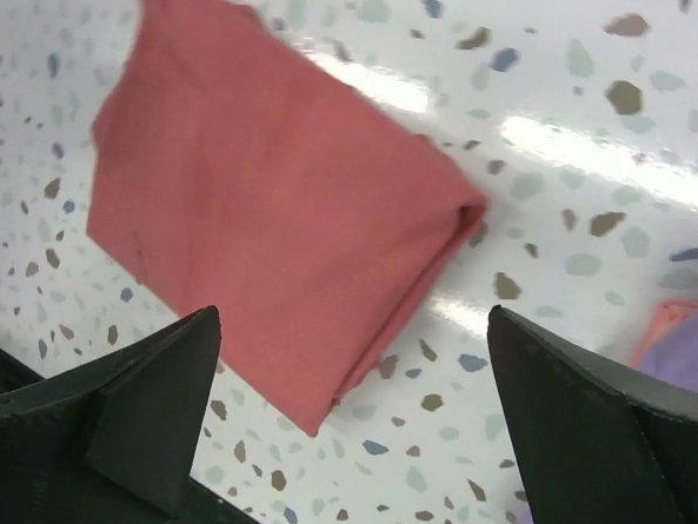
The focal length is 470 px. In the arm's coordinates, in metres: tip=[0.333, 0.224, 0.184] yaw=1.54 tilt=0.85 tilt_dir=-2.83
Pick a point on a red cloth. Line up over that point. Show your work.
Red cloth: pixel (259, 194)
Spot straight below the gripper: (436, 274)
Gap right in the picture: about -0.120 m
Gap up in the picture: about 0.050 m
Picture right, in the arm's axes = (cos(yaw), sin(yaw)) = (cos(1.54), sin(1.54)) = (0.031, 1.000)
Picture up, in the arm's axes = (-sin(yaw), cos(yaw)) = (-1.000, 0.031)
Move = gap right * picture right + gap up * picture up = -0.120 * (0.031, 1.000) + 0.050 * (-1.000, 0.031) = (-0.054, -0.118) m
Target = tip + move = (0.333, 0.224) + (-0.054, -0.118) = (0.279, 0.106) m
Distance to move = sqrt((-0.054)^2 + (-0.118)^2) = 0.130 m
Already lined up (within 0.02 m)? 0.130 >= 0.02, so no
